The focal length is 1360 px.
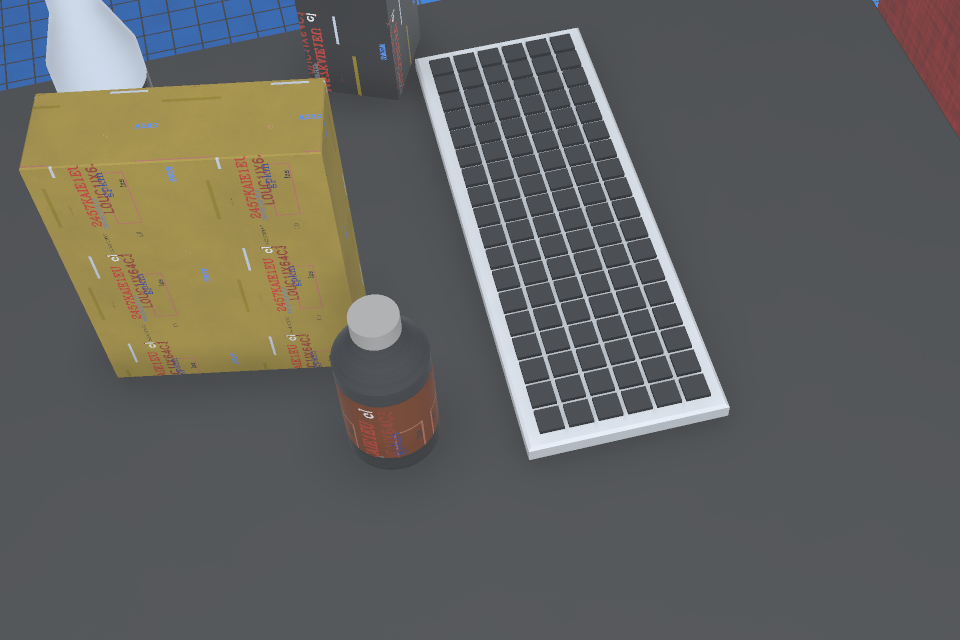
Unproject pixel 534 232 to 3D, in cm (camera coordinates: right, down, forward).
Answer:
(3.8, -6.0, 94.1)

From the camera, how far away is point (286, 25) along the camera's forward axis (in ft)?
6.600

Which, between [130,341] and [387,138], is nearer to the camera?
[130,341]

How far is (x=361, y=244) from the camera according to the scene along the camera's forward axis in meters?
0.960

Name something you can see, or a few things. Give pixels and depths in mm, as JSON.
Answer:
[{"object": "bottle", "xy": [385, 385], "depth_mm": 781}, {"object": "box", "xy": [199, 222], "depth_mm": 775}]

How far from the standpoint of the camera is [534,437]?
847mm

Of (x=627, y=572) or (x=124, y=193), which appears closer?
(x=124, y=193)

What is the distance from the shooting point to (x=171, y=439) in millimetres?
874

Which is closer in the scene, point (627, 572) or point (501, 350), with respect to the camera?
point (627, 572)

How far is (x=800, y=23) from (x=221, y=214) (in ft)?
1.728

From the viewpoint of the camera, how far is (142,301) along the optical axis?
835mm

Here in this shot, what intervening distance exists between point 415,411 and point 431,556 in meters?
0.089

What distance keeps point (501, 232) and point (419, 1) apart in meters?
1.171

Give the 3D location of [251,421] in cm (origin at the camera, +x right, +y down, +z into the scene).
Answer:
(-14.7, 6.5, 87.9)

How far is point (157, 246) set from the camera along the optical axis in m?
0.792

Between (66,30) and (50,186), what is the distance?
0.484 feet

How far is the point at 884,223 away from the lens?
0.950m

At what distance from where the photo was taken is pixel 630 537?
2.689 feet
